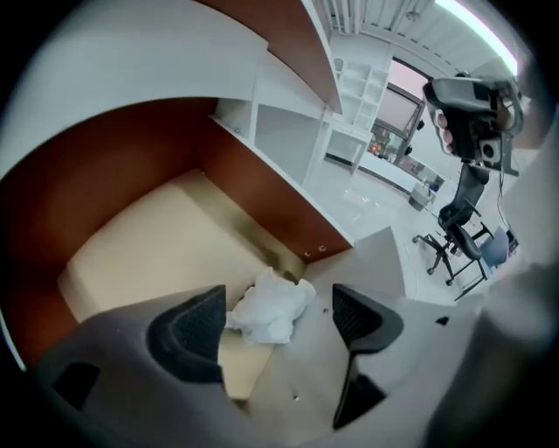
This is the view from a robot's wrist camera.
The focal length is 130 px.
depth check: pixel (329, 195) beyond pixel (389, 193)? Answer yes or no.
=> no
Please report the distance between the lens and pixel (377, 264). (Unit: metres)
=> 0.12
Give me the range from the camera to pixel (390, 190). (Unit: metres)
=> 2.27
